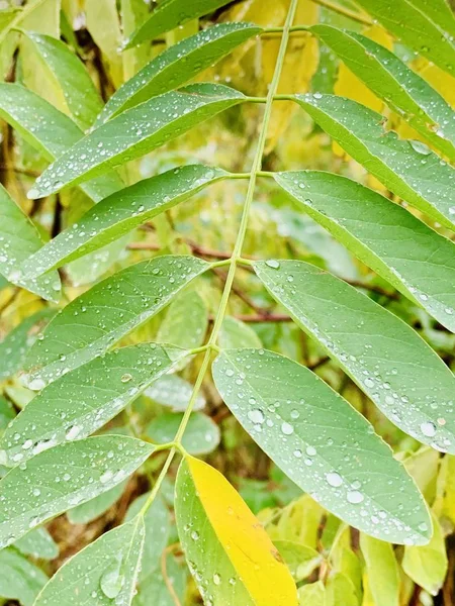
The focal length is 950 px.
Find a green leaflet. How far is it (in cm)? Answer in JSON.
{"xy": [135, 134], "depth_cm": 17.0}
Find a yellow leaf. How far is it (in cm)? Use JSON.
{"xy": [228, 542], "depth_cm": 15.0}
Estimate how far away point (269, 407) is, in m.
0.151
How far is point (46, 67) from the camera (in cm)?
20.9
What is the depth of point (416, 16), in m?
0.194
